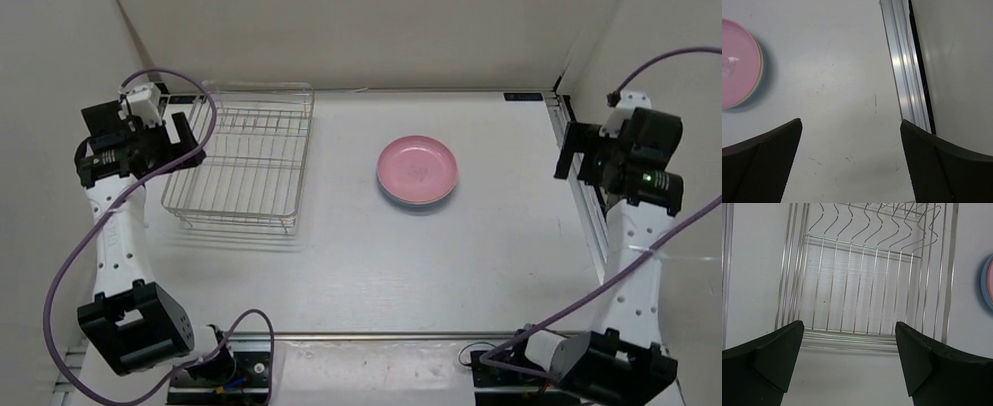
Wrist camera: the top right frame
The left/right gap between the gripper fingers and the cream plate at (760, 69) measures 21.3 cm to the left.
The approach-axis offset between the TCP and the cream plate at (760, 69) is 20.8 cm.
